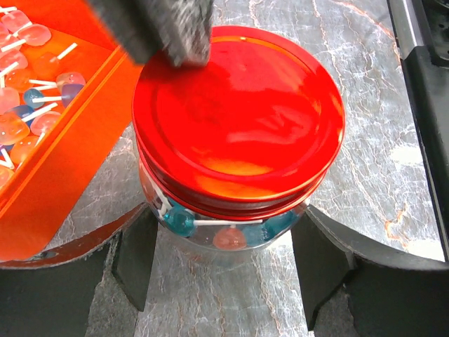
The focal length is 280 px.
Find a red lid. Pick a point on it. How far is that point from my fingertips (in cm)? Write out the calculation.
Where the fingertips would meet: at (225, 204), depth ≈ 14.9 cm
Red lid: at (243, 129), depth ≈ 7.5 cm
Forward = object depth - fingertip depth = 7.5 - 14.9 = -7.4 cm
Right of the fingertips ≈ 0.6 cm
Down from the fingertips ≈ -2.9 cm
Distance = √(forward² + right² + down²) = √((-7.4)² + 0.6² + (-2.9)²) = 8.0 cm
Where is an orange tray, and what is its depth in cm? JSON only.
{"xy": [44, 189], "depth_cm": 15.7}
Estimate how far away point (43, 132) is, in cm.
20.1
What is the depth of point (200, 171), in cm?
6.8
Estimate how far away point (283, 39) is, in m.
0.09
